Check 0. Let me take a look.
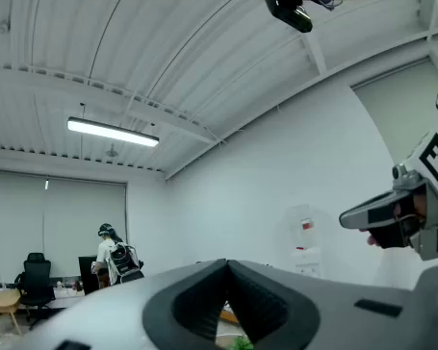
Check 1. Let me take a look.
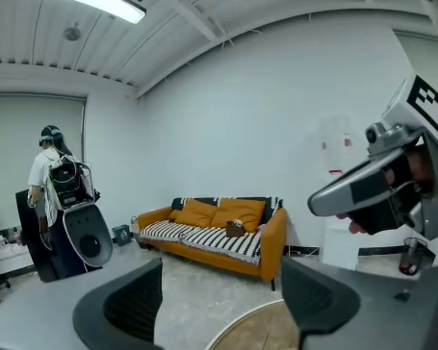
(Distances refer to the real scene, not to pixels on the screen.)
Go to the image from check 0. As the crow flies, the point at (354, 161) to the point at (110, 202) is 4.45 meters.
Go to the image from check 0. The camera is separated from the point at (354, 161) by 1.26 meters.
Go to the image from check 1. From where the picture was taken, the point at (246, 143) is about 1.69 meters away.
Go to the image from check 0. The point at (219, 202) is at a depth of 2.57 meters.
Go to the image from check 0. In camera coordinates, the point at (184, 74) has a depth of 1.55 meters.
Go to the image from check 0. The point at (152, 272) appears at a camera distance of 2.79 meters.
